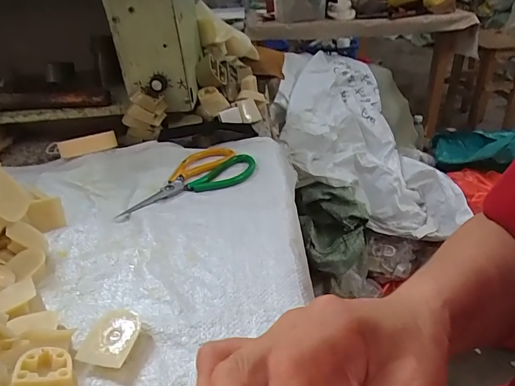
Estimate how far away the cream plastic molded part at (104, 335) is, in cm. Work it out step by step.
Endpoints: (127, 309), (95, 365)
True span ≈ 5.1 cm
Span in the image = √((127 - 95)² + (365 - 309)²) = 64 px
Focal length ≈ 400 px
Distance from the camera = focal length × true span / span in the image = 400 × 5.1 / 64 = 31.9 cm
